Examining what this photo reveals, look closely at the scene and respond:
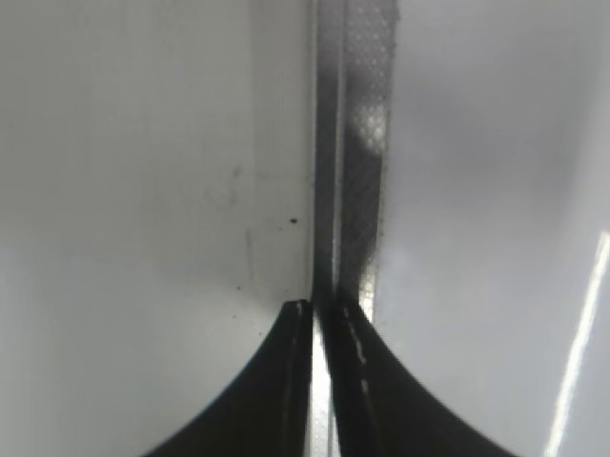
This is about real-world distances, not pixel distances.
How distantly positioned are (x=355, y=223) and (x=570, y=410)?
96 mm

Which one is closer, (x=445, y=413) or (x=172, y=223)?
(x=445, y=413)

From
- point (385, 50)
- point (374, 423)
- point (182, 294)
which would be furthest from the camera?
point (182, 294)

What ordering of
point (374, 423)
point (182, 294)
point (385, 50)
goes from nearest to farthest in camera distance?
point (374, 423) → point (385, 50) → point (182, 294)

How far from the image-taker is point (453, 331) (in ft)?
0.450

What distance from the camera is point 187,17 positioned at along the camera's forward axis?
0.106 m

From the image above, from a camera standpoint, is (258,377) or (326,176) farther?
(326,176)

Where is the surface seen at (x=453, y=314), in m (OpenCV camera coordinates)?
(0.043, 0.029, 0.135)

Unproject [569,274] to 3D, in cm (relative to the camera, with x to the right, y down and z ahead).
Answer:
(7.4, 1.7, 13.3)

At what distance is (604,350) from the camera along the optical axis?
142mm

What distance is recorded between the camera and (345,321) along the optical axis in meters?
0.103

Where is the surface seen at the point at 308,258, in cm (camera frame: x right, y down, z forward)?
(0.1, 1.3, 13.0)

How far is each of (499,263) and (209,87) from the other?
0.296 ft

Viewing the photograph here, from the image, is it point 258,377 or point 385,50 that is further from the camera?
point 385,50

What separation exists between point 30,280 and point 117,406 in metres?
0.049

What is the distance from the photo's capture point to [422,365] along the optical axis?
142mm

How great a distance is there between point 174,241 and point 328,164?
46 mm

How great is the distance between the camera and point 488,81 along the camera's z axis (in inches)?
4.43

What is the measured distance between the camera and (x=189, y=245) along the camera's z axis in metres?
0.127

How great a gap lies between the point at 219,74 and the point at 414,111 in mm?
48

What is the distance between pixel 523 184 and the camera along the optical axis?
4.82 inches

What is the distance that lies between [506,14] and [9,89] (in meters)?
0.115

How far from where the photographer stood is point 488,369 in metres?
0.143
